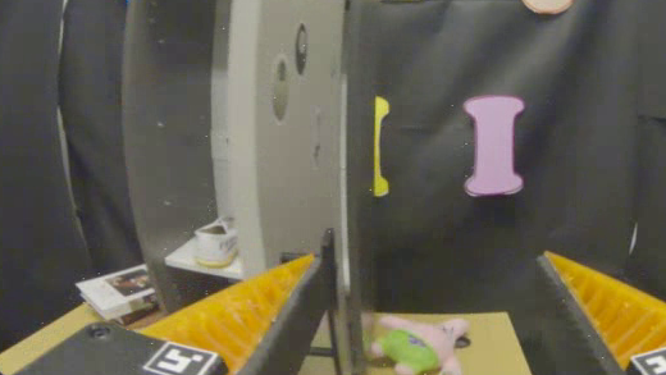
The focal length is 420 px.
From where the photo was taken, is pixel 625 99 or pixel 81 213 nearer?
pixel 625 99

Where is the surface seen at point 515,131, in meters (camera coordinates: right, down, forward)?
(0.456, -0.154, 0.975)

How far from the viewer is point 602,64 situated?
864 millimetres

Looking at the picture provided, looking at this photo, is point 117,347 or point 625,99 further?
point 625,99

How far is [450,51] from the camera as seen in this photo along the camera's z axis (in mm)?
962

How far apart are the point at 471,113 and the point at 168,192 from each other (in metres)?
0.739

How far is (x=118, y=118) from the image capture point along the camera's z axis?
3.924 ft

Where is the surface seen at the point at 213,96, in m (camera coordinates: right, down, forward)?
(-0.281, -0.225, 0.920)

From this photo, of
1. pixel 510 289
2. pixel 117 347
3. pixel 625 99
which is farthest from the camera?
pixel 510 289

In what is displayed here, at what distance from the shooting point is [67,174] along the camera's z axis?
1276 mm

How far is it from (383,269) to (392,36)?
0.728 metres

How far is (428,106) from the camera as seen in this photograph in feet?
3.332

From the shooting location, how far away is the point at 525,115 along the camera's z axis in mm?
958

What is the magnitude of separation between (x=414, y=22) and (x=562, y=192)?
64.8 cm

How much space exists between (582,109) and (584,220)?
1.149ft

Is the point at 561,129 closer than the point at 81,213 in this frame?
Yes

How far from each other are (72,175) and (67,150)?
0.330 ft

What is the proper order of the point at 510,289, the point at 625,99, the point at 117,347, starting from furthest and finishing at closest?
the point at 510,289 → the point at 625,99 → the point at 117,347

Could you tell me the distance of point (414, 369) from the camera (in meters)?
0.783

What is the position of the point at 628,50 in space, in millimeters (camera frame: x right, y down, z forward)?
(748, -380, 824)

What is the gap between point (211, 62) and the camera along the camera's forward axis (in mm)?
903

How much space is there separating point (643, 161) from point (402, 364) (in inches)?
32.32

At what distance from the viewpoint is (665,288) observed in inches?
31.89
